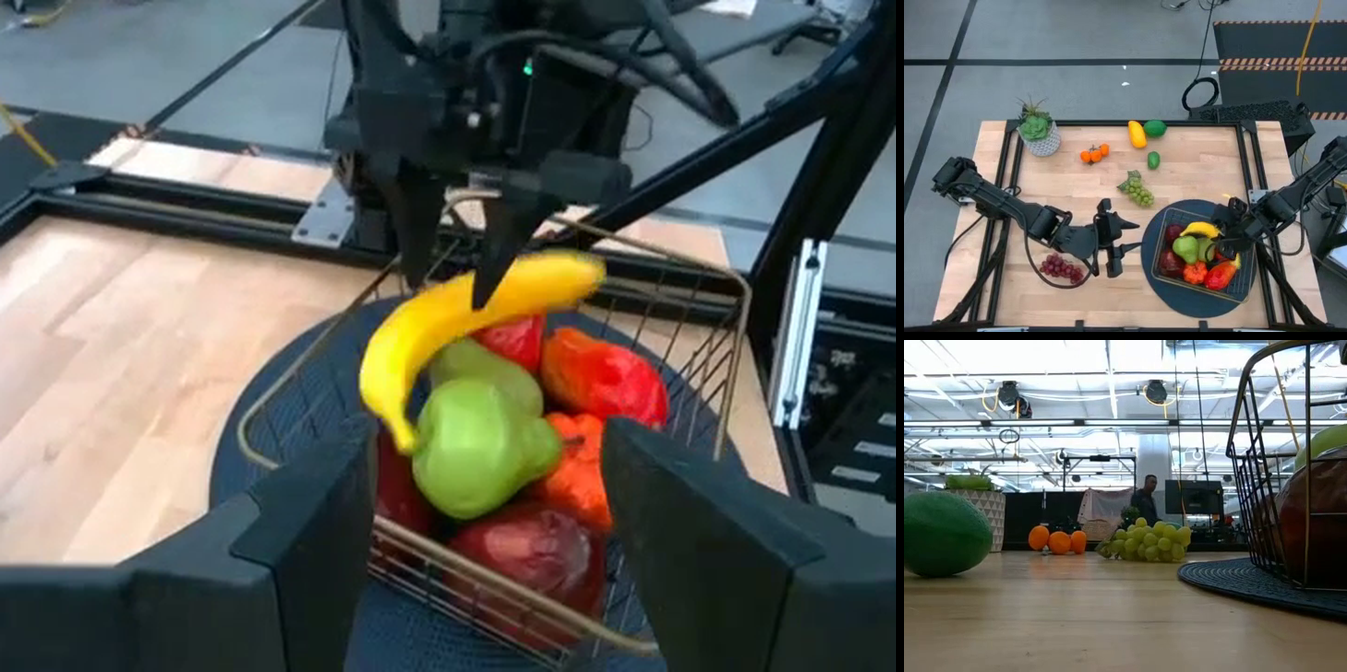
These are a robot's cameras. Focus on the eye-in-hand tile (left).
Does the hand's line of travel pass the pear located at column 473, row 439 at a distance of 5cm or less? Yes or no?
no

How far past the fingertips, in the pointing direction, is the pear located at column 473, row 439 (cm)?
Close to 18.0cm.

